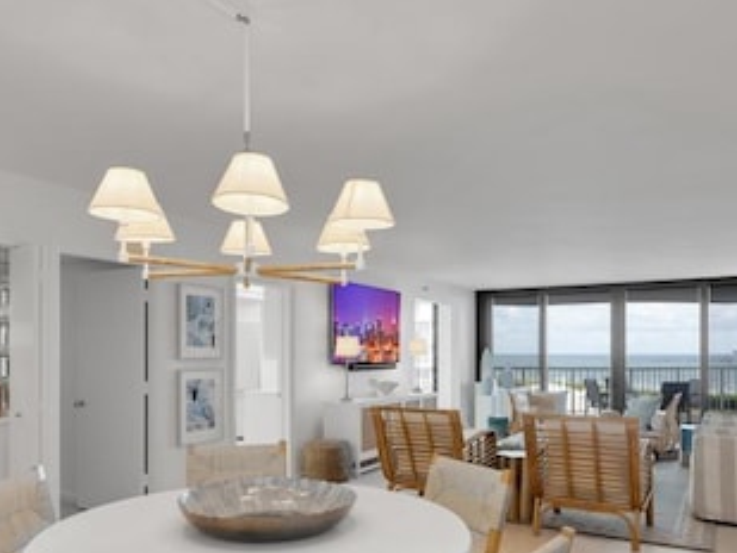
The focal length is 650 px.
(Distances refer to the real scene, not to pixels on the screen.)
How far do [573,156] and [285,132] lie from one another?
1553 mm

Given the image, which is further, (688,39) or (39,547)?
(688,39)

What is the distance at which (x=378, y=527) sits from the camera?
1.87 m

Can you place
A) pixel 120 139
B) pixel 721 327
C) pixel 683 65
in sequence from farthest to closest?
pixel 721 327 → pixel 120 139 → pixel 683 65

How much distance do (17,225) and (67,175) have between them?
0.42 m

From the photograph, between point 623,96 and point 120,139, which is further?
point 120,139

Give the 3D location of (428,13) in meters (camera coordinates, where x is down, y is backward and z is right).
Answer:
(-0.80, -2.13, 0.18)

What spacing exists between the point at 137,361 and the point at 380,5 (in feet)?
10.8

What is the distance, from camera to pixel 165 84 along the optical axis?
2648 mm

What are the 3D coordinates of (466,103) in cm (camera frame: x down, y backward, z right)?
(-71, -285, 41)

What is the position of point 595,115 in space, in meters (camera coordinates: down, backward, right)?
(-0.69, -3.00, 1.00)

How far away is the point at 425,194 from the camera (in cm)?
435

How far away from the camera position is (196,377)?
4805 millimetres

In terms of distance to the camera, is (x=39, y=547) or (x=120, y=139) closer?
(x=39, y=547)

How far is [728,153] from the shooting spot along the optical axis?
359 centimetres

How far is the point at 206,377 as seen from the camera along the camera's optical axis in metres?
4.89

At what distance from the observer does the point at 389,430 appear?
474 cm

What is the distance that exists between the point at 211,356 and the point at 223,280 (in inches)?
24.5

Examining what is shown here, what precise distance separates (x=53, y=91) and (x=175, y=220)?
2.26 metres

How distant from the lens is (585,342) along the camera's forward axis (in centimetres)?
1012

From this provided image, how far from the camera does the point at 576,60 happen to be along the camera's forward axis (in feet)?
8.06

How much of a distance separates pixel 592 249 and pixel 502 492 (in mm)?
4995

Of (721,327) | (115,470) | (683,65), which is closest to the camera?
(683,65)
